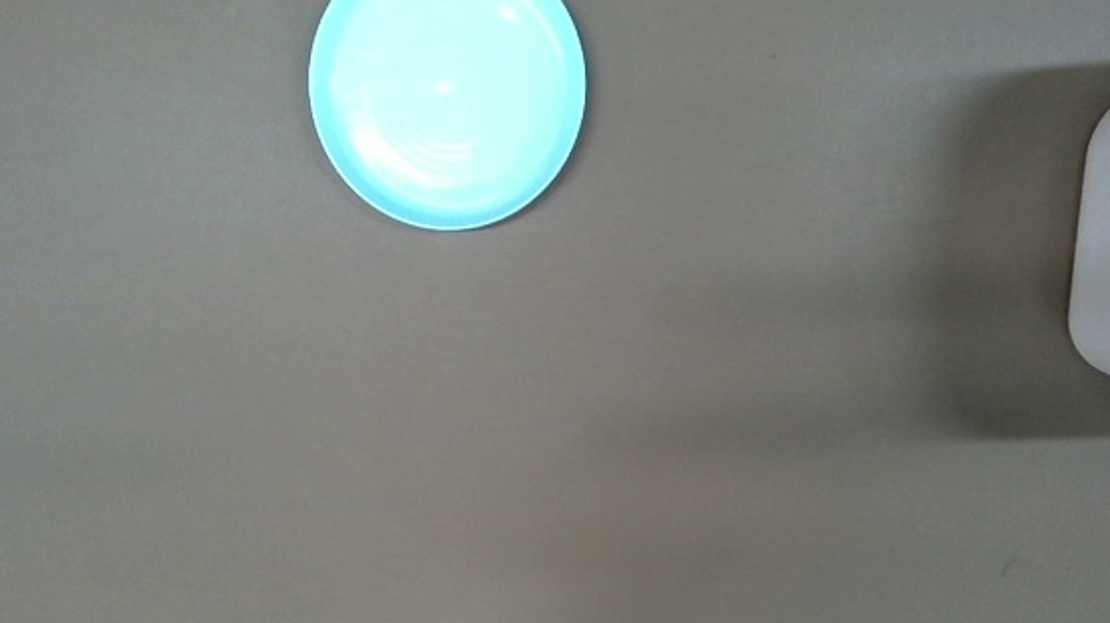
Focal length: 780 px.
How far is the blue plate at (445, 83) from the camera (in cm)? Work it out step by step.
Physical span ≈ 18.6 cm
Edges: (309, 83), (586, 83)
Span in pixels = 586 - 309 = 277 px
Depth = focal length * physical span / span in pixels = 780 * 18.6 / 277 = 52.4 cm
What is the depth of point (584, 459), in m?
0.588
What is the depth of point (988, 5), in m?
0.506
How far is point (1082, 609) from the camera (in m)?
0.602
